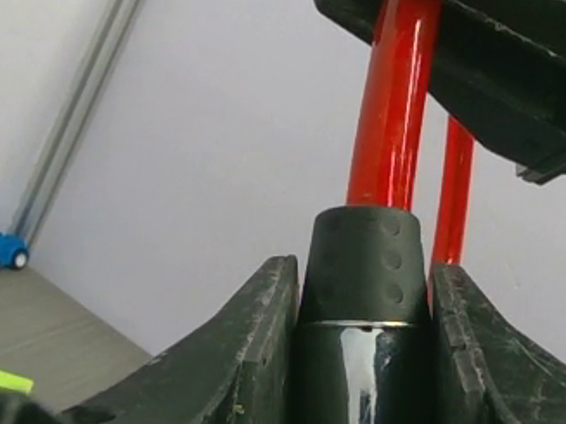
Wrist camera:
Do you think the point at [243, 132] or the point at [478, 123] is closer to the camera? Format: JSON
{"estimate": "point at [478, 123]"}
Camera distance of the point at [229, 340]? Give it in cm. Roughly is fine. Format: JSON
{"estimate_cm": 10}
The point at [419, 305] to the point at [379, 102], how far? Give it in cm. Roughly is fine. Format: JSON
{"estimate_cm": 4}
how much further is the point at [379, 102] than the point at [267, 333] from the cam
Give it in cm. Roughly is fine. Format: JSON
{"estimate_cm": 4}
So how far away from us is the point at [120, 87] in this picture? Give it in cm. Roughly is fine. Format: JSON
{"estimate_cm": 99}
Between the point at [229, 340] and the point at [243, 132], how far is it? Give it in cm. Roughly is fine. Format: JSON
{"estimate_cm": 83}
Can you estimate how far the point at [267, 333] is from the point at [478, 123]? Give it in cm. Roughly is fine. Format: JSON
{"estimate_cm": 11}
